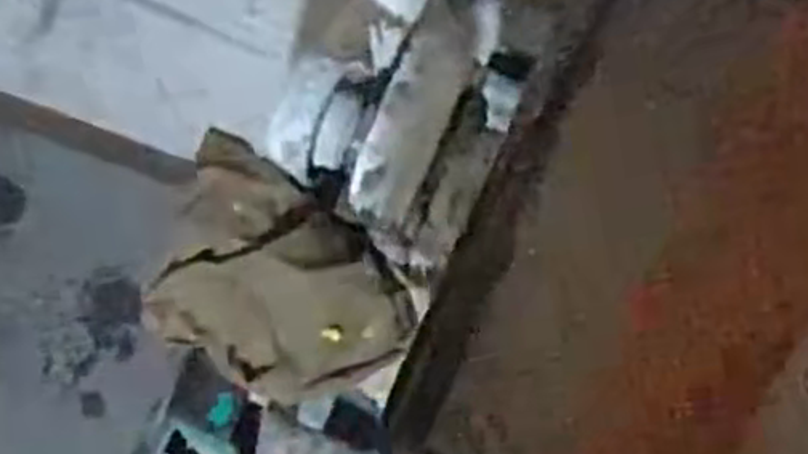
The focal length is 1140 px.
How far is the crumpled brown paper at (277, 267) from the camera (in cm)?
71.4
